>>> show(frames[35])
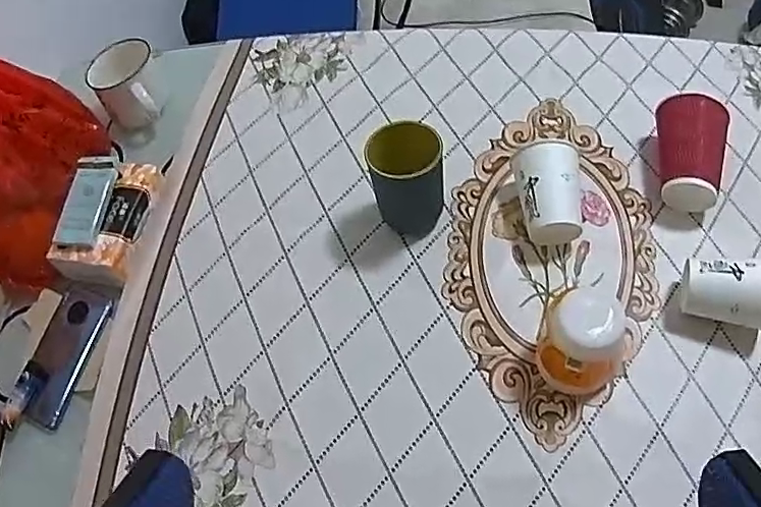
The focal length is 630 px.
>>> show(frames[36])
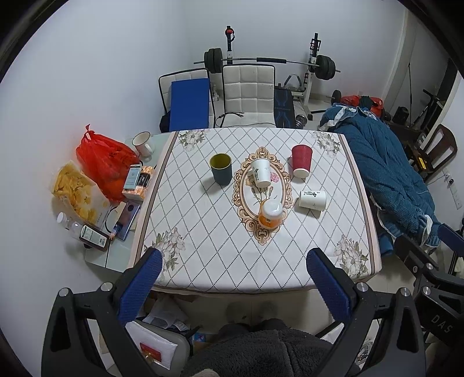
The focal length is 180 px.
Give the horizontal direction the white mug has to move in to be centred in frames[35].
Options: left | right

left

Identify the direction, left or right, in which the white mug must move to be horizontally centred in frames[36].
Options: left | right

left

